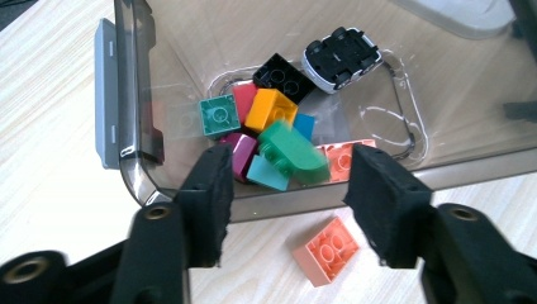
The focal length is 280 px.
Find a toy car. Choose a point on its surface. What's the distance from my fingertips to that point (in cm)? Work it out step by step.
Where the fingertips would meet: at (291, 170), depth: about 11.4 cm
Toy car: at (342, 58), depth: about 22.4 cm
Forward = object depth - fingertip depth = 22.4 - 11.4 = 11.0 cm
Right of the fingertips: about 5.1 cm
Down from the fingertips: about -8.4 cm
Straight-line distance = sqrt(forward^2 + right^2 + down^2) = sqrt(11.0^2 + 5.1^2 + (-8.4)^2) = 14.8 cm
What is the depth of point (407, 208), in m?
0.07
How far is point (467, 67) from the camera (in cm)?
27.3
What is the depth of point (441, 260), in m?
0.07
